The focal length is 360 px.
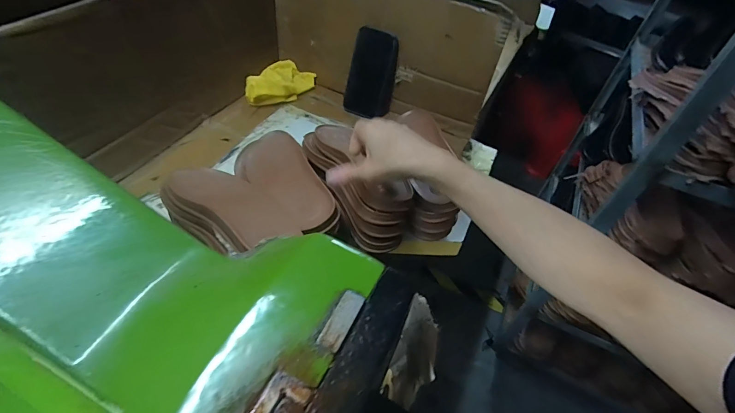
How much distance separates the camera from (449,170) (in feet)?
1.16

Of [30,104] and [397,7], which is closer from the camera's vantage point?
[30,104]

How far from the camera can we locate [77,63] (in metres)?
0.49

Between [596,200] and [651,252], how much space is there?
0.17m

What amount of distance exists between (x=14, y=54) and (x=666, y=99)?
94.1 cm

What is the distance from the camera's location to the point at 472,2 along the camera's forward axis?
592mm

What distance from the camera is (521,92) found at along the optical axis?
6.019 feet

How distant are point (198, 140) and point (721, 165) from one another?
834mm

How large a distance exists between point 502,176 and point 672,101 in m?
1.56

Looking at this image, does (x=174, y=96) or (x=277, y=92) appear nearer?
(x=174, y=96)

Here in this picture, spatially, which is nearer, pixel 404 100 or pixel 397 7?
pixel 397 7

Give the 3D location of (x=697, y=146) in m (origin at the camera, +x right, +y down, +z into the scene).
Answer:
(0.486, -0.088, 0.529)

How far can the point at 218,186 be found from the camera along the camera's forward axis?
19.78 inches

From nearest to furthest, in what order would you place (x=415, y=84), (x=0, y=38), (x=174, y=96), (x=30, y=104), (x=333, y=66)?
1. (x=0, y=38)
2. (x=30, y=104)
3. (x=174, y=96)
4. (x=415, y=84)
5. (x=333, y=66)

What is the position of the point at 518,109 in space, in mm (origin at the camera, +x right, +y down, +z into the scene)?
(804, -514, 1913)

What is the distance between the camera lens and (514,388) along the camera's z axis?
1.17m

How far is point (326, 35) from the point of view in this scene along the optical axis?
2.496ft

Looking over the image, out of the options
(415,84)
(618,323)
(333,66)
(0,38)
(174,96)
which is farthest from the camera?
(333,66)

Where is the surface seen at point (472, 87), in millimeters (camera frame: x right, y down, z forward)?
(202, -228, 689)

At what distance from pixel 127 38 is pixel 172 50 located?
76mm

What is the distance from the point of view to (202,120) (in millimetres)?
708

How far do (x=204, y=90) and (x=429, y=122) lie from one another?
437 mm

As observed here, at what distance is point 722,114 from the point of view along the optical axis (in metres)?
0.49
